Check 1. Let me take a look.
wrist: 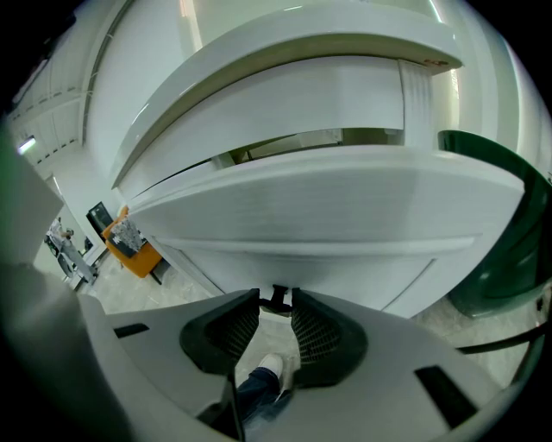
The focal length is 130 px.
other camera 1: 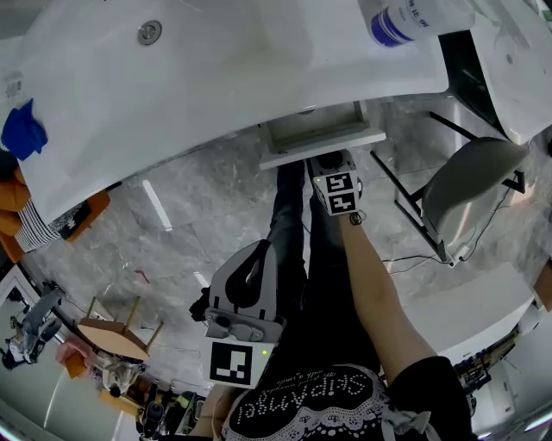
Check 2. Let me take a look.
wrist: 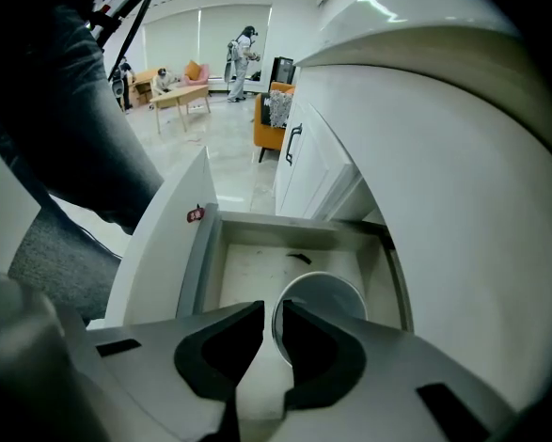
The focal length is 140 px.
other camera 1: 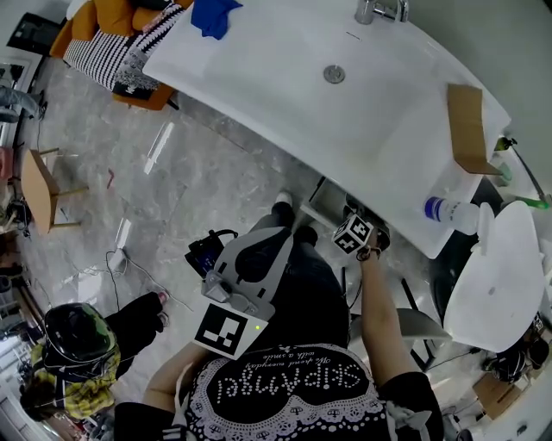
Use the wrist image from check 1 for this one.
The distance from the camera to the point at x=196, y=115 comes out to 14.7 cm.
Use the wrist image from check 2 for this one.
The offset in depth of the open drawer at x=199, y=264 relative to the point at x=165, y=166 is -91.6 cm.
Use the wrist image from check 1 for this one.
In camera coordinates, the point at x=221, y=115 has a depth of 14.4 cm.
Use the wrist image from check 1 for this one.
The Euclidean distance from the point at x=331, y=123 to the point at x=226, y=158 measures 19.1 cm.
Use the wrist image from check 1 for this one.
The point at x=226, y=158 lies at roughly 22.3 cm from the camera.
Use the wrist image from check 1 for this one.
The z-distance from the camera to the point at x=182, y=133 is 17.1 cm.
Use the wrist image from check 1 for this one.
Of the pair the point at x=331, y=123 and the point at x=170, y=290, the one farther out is the point at x=170, y=290.
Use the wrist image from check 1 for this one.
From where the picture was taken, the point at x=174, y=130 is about 16.6 cm away.
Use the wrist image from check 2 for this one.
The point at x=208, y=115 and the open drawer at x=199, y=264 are 256.4 cm apart.
